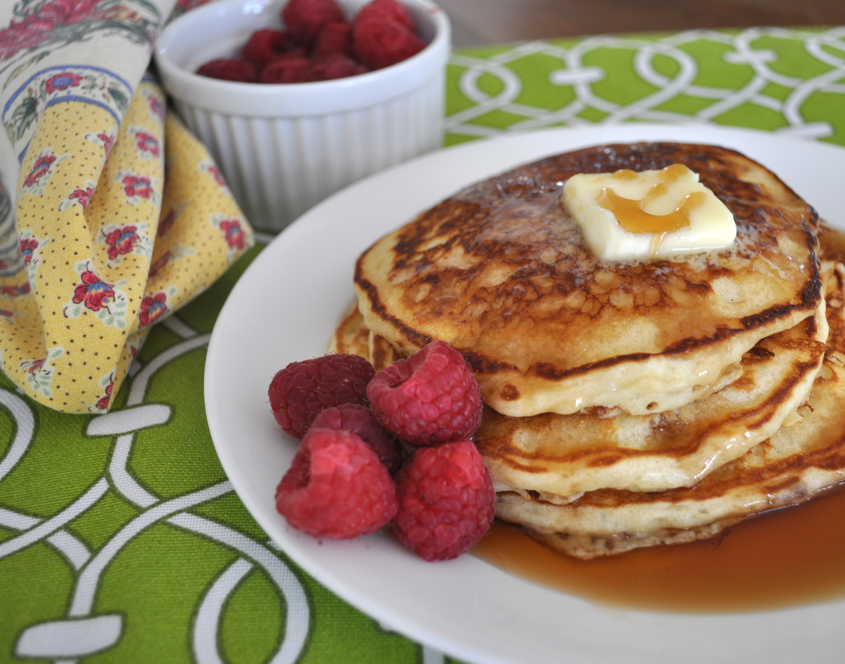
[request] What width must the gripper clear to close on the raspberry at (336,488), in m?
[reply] about 0.022 m
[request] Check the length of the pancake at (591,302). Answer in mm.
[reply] about 102 mm
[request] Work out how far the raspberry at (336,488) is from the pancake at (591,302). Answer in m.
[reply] about 0.071 m
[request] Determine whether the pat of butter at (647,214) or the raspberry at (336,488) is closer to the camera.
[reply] the raspberry
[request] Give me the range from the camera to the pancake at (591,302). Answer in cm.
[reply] about 23.9 cm
